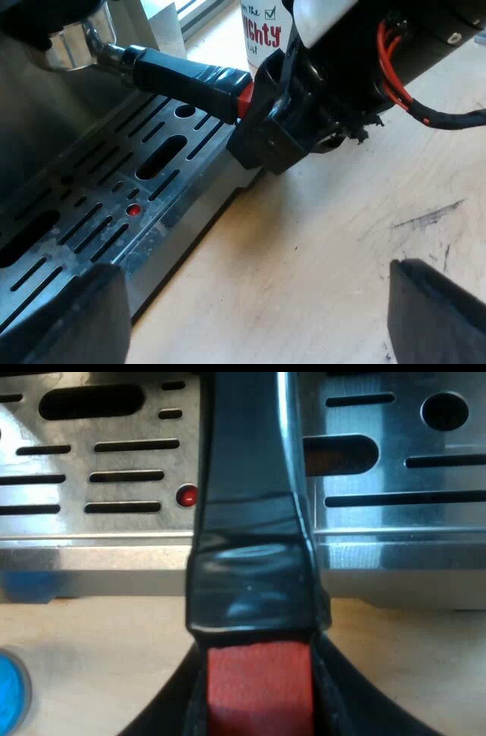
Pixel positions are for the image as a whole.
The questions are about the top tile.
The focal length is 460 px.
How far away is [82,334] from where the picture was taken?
0.090m

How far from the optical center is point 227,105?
0.258m

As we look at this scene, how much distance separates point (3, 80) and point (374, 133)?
0.324 m

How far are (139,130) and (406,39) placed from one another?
0.839ft

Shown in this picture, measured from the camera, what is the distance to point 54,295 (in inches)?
11.69

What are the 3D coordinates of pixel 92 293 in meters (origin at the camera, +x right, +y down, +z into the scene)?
(-0.032, 0.021, 0.096)

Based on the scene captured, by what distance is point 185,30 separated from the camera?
604mm

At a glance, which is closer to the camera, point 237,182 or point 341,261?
point 341,261

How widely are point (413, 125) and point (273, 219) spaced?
0.181 m

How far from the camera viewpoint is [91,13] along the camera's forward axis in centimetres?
28.0

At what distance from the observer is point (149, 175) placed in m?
0.369

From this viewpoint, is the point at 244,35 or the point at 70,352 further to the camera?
the point at 244,35

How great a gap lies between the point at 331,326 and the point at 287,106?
200 mm

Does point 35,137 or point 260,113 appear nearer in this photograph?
point 260,113

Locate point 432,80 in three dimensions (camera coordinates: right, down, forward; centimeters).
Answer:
(20.0, -12.4, 50.7)

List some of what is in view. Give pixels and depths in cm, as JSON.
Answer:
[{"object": "espresso machine", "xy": [45, 137], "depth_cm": 36.7}, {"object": "table", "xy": [319, 250], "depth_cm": 37.1}, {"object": "holder", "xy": [186, 75], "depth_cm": 26.8}, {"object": "drip tray", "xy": [182, 216], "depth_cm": 34.0}]

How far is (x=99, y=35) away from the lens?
0.957ft

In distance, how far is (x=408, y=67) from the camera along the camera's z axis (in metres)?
0.216
